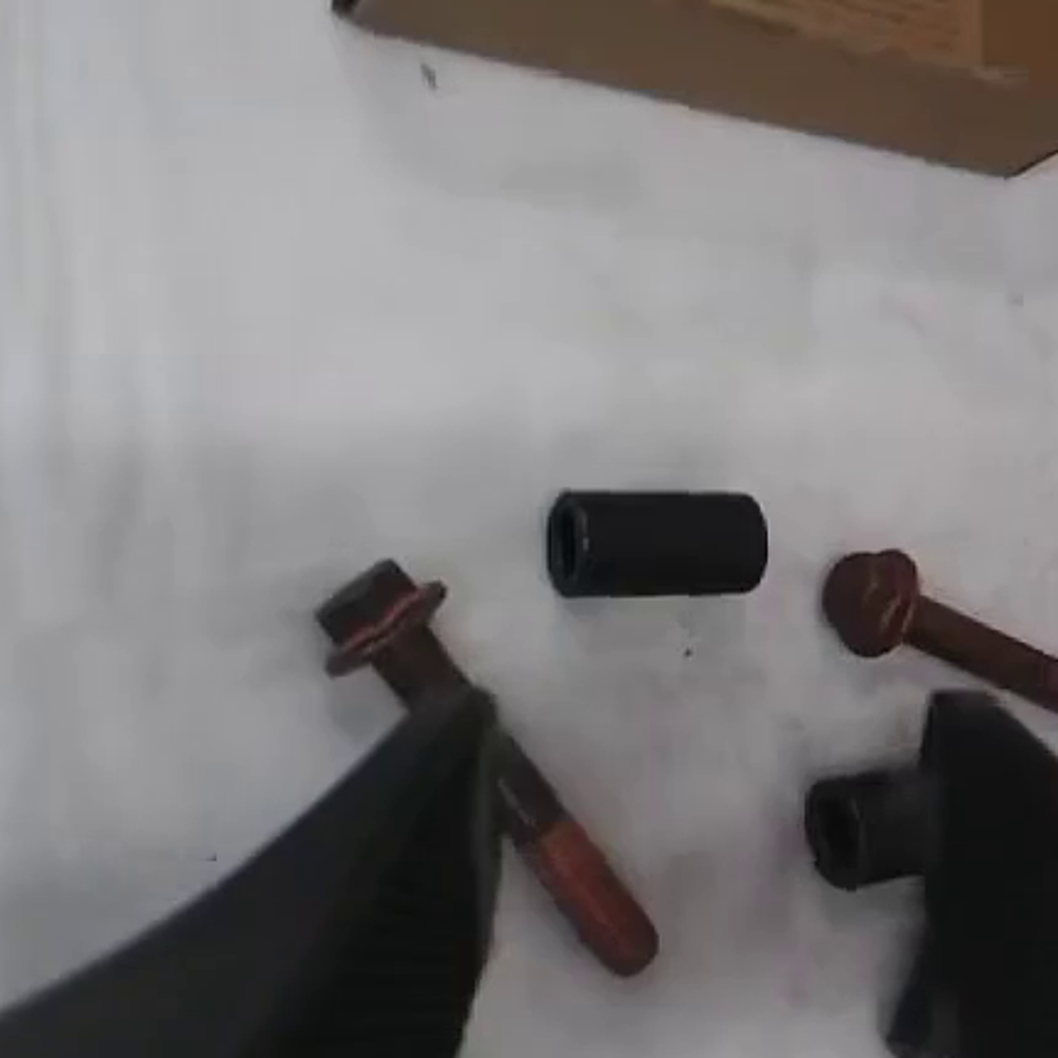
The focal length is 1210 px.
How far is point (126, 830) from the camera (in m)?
0.168
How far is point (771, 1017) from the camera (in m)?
0.203
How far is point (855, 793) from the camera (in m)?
0.206
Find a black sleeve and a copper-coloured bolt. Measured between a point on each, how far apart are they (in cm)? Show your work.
Black sleeve: pixel (658, 544), depth ~ 19.7 cm
Copper-coloured bolt: pixel (547, 832), depth ~ 18.7 cm
Offset across the image ~ 4.7 cm
Depth offset = 19.7 - 18.7 = 1.0 cm
Total distance = sqrt(offset across the image**2 + depth offset**2) = sqrt(4.7**2 + 1.0**2) = 4.8 cm
